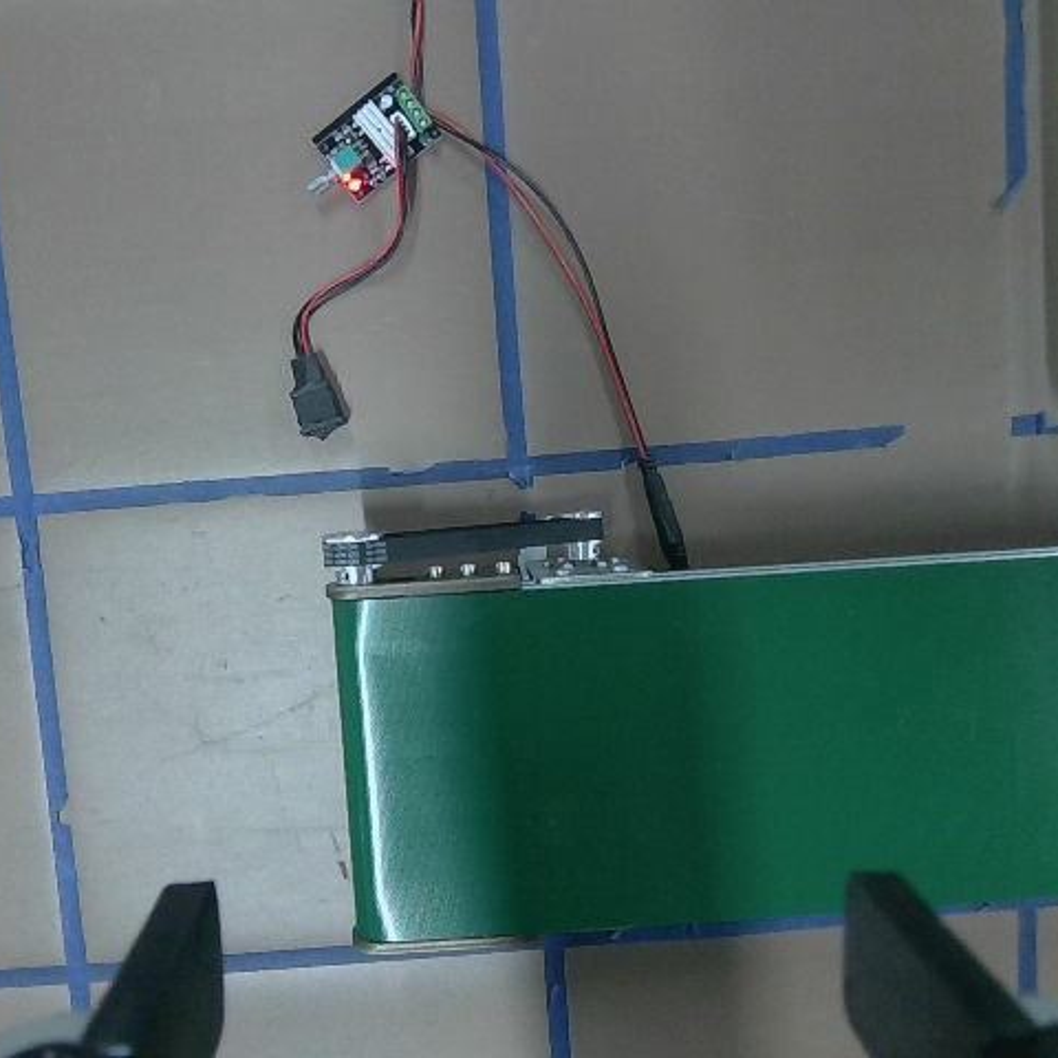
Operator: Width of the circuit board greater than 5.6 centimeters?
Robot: No.
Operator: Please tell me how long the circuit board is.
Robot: Physically, the circuit board is about 5.1 centimeters in length.
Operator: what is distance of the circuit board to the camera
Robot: Looking through the camera, the circuit board is about 47.2 centimeters away.
